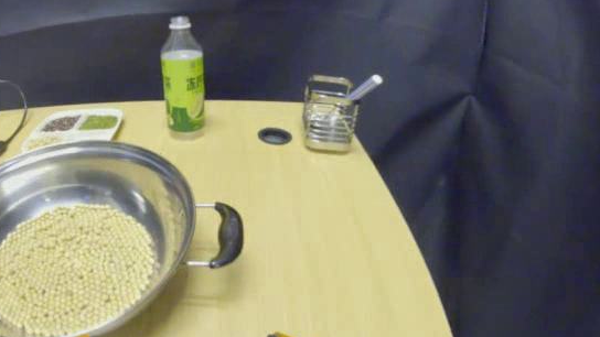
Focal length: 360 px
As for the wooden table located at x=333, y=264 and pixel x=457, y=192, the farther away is pixel x=457, y=192.
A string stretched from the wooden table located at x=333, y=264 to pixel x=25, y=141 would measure 52 cm.
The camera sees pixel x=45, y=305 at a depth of 24 cm.
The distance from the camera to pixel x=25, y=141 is 45 cm.
